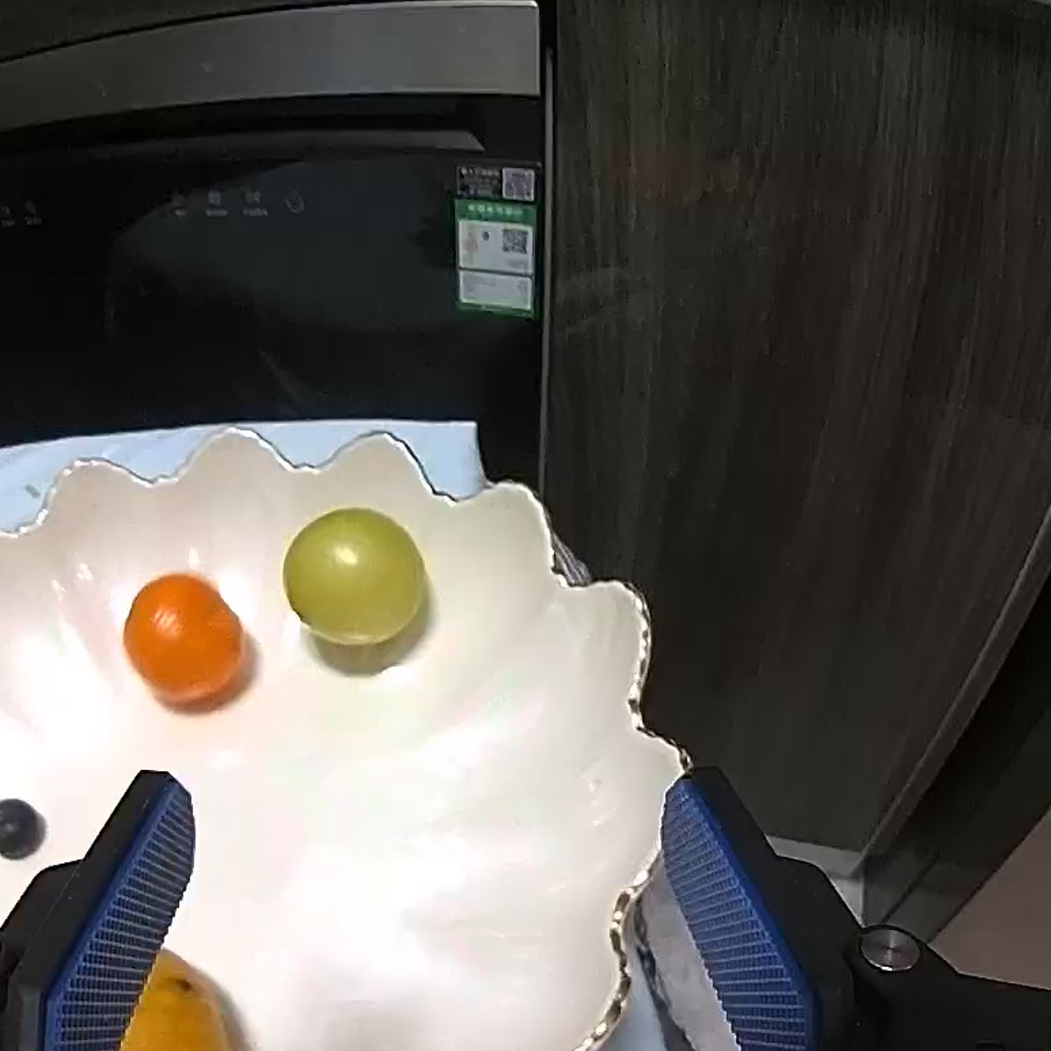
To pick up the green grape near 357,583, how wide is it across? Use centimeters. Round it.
Approximately 5 centimeters
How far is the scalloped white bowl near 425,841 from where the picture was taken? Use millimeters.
Approximately 246 millimeters
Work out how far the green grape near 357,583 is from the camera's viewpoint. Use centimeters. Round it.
Approximately 27 centimeters
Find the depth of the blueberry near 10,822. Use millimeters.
Approximately 243 millimeters
